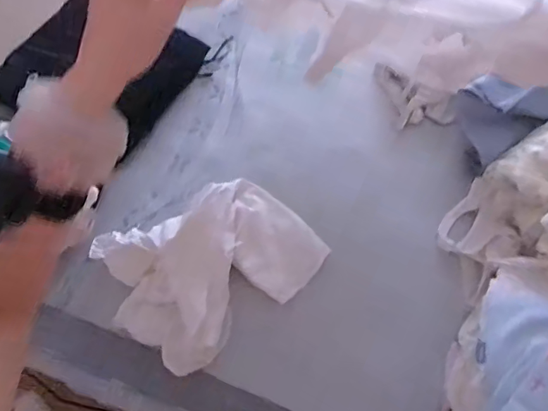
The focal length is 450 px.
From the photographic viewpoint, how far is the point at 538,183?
65.5cm

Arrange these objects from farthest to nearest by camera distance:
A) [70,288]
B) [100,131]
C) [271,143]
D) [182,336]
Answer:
[271,143]
[70,288]
[182,336]
[100,131]

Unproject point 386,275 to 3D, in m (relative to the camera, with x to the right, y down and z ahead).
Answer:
(0.201, 0.125, 0.808)

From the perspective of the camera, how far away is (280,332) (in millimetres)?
845

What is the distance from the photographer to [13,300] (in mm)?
390

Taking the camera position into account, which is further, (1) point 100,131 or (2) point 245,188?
(2) point 245,188

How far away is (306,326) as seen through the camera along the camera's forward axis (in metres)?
0.84

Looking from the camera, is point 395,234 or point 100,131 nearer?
point 100,131

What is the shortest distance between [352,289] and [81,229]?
483 mm

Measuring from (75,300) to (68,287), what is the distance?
0.03 metres

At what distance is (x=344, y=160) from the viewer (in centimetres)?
84.2

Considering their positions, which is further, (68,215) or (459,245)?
(459,245)

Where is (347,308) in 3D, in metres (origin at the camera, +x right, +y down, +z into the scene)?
(0.134, 0.188, 0.822)

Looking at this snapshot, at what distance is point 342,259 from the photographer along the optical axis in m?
0.84

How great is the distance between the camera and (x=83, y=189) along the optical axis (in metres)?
0.40

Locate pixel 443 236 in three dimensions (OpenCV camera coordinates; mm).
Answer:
(289, 53, 770)

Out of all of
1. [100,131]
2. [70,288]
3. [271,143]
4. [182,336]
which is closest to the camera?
[100,131]

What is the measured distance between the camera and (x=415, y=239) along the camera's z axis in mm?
794

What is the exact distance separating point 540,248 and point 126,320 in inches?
24.70

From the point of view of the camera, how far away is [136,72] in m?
0.38

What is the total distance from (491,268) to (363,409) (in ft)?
1.03

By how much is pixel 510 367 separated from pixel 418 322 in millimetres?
181

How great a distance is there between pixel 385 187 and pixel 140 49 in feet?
1.82
